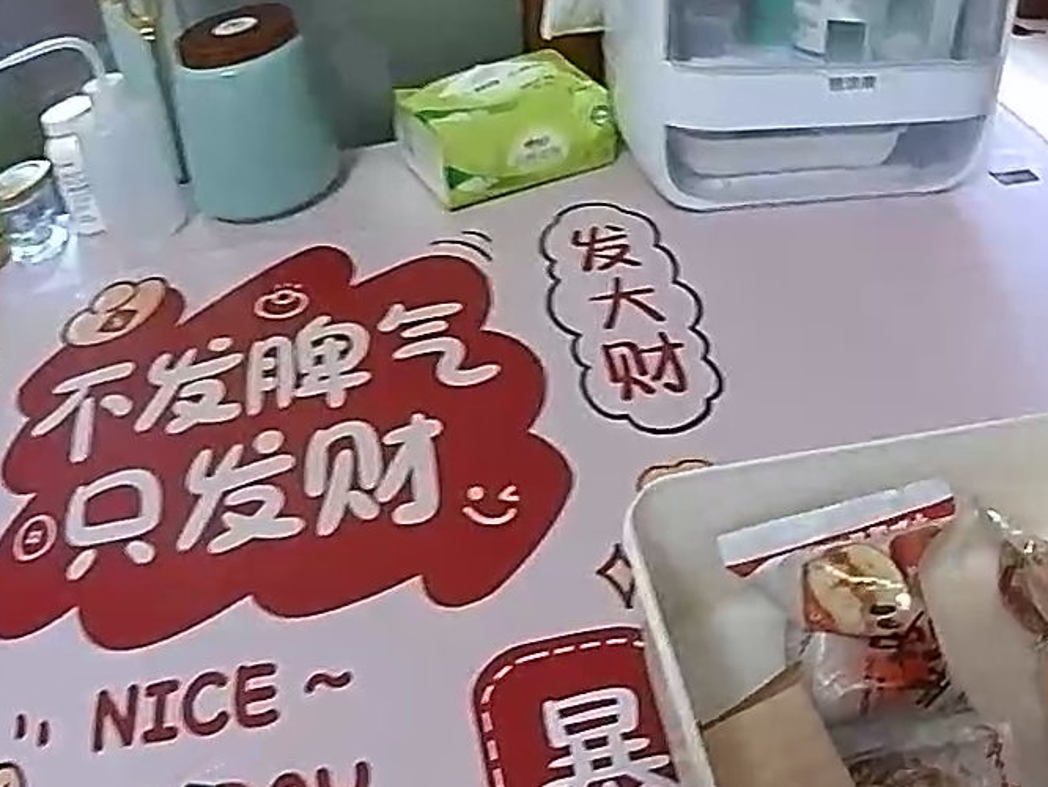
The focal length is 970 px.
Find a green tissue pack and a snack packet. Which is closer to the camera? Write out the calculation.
Green tissue pack: at (490, 131), depth ≈ 56.6 cm
Snack packet: at (841, 572), depth ≈ 33.9 cm
Depths: 33.9 < 56.6
Closer to the camera: snack packet
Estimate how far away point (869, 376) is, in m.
0.49
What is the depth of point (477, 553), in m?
0.42
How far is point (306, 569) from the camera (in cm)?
41.5
